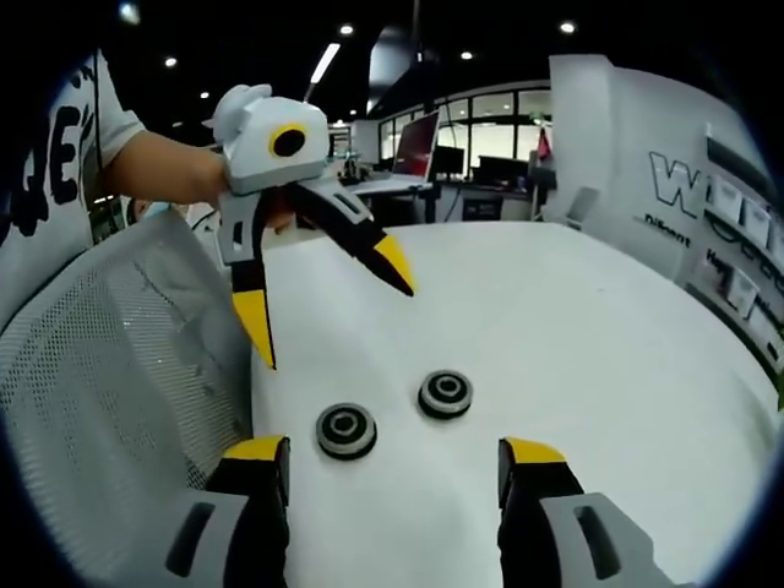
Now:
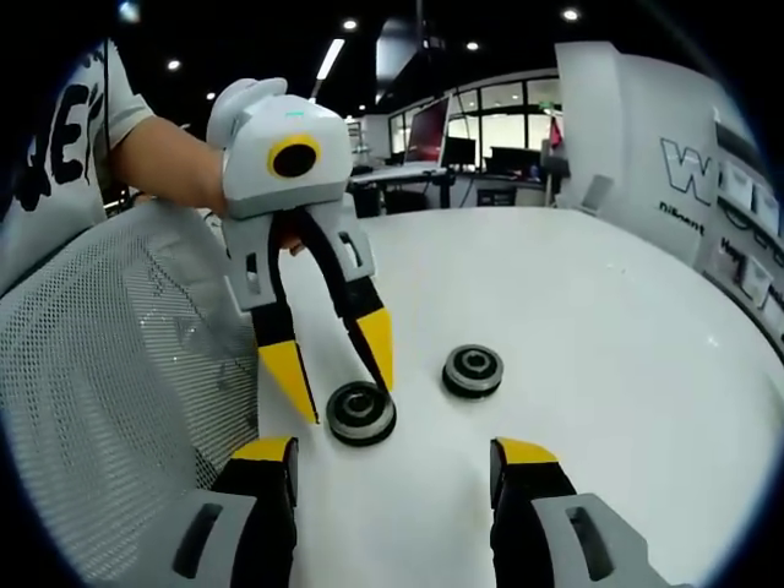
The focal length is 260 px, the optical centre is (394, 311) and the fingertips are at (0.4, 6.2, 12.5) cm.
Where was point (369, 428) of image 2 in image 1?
[353, 445]
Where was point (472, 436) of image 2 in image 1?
[446, 452]
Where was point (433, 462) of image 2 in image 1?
[410, 474]
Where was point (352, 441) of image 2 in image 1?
[337, 456]
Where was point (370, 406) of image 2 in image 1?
[354, 425]
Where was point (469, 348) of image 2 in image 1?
[443, 374]
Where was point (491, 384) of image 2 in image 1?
[462, 406]
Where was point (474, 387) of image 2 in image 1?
[446, 410]
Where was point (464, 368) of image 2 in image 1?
[438, 392]
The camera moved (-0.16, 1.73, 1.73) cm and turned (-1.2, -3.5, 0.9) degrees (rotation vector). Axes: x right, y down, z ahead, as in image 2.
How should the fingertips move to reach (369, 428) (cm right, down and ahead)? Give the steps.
Same point in image 1: (353, 445)
Lens distortion: too large to triangulate
Estimated depth ≈ 13.7 cm
Right of the camera ≈ -1.5 cm
Down from the camera ≈ 6.6 cm
Offset = (right, down, depth) − fingertips = (-1.5, 6.6, 13.7) − (0.4, 6.2, 12.5) = (-1.9, 0.4, 1.2) cm
If I closed now, would that point be between the fingertips? maybe
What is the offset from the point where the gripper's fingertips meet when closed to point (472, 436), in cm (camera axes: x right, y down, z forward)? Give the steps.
Same point in image 1: (446, 452)
Lens distortion: too large to triangulate
Estimated depth ≈ 14.5 cm
Right of the camera ≈ 4.9 cm
Down from the camera ≈ 7.9 cm
Offset = (right, down, depth) − fingertips = (4.9, 7.9, 14.5) − (0.4, 6.2, 12.5) = (4.5, 1.7, 2.0) cm
If I closed now, would that point be between the fingertips? no
